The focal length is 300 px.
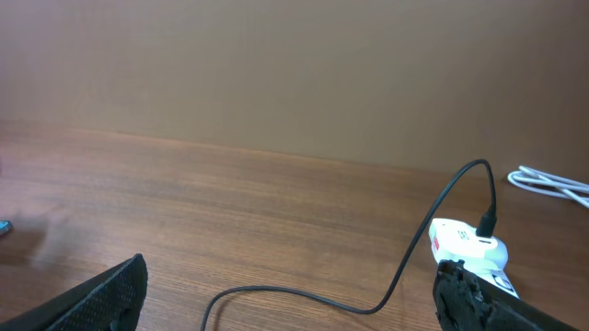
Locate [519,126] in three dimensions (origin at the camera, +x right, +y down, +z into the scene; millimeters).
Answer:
(407, -68, 528)

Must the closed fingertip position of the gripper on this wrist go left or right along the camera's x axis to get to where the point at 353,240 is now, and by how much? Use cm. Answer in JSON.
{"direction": "right", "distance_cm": 8.2}

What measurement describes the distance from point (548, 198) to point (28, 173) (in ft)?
2.951

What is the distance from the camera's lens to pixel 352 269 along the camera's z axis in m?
0.347

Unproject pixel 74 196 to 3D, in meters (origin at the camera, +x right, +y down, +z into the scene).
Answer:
(-0.330, 0.048, 0.449)

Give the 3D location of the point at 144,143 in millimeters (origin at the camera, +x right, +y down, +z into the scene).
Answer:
(-315, -45, 638)

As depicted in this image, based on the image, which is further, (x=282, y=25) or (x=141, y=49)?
(x=141, y=49)

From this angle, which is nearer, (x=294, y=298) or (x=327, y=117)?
(x=294, y=298)

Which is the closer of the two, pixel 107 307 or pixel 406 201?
pixel 107 307

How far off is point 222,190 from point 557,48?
1.899 feet

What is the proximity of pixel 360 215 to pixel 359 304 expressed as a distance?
0.530 feet

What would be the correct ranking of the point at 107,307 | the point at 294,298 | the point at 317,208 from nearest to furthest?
the point at 107,307 < the point at 294,298 < the point at 317,208

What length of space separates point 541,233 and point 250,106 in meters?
0.525

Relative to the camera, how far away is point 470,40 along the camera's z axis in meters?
0.483

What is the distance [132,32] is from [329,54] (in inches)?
15.28

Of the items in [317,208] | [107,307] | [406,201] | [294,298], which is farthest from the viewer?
[406,201]

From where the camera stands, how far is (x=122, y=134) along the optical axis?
0.678 meters

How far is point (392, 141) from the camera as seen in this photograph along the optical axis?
22.88 inches

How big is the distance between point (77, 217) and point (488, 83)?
0.671 m

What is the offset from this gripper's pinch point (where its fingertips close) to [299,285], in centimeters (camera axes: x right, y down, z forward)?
(0.9, 9.6, 22.7)

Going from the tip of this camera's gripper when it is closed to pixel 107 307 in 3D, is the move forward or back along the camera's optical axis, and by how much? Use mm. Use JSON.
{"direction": "back", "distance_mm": 20}

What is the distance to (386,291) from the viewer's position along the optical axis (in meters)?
0.320

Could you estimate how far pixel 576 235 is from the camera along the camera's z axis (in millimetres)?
427

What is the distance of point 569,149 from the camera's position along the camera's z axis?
0.530m

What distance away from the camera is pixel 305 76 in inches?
21.93

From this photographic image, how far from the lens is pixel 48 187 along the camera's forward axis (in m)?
0.466

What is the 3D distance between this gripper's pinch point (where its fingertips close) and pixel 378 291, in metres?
0.264
